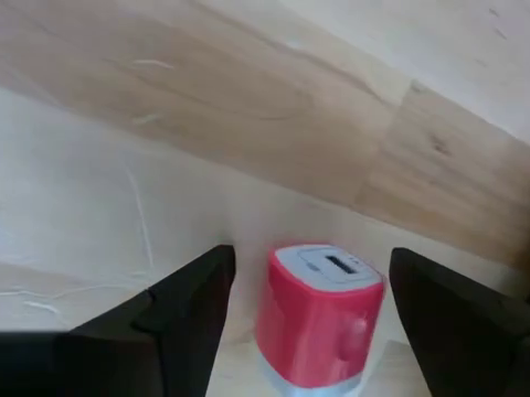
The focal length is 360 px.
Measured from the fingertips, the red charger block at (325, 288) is 0.9 inches away.
